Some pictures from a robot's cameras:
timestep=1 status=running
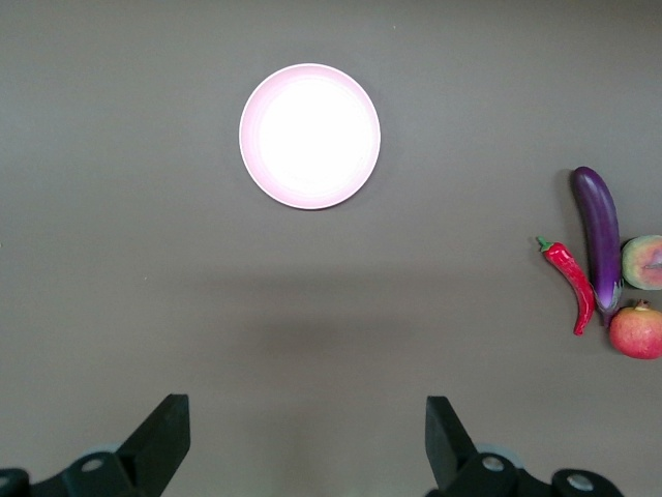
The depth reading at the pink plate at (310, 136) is 22.6 inches.
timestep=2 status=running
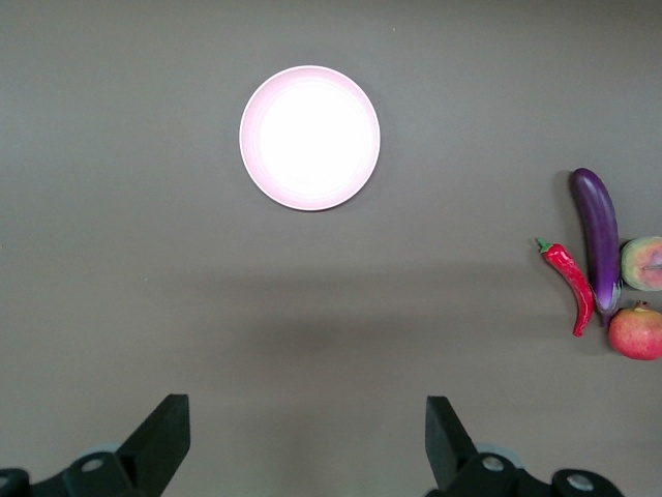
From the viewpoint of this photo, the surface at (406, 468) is 26.4 inches away.
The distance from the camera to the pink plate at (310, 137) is 22.7 inches.
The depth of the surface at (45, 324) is 24.7 inches.
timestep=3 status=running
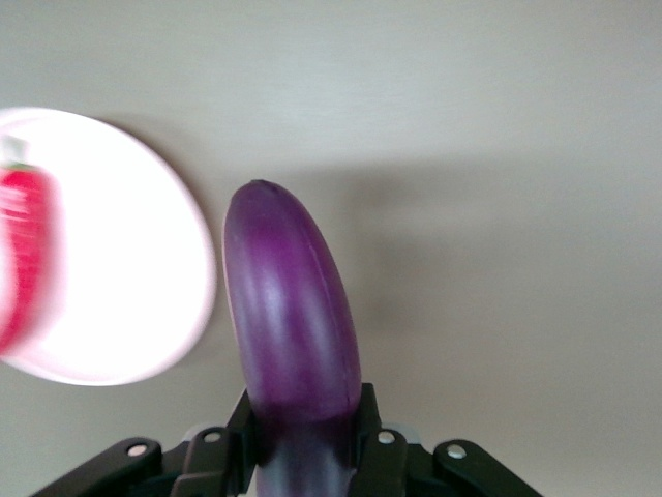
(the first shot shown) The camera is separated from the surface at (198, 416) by 25.7 inches.
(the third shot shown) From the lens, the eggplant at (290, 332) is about 4.4 inches away.
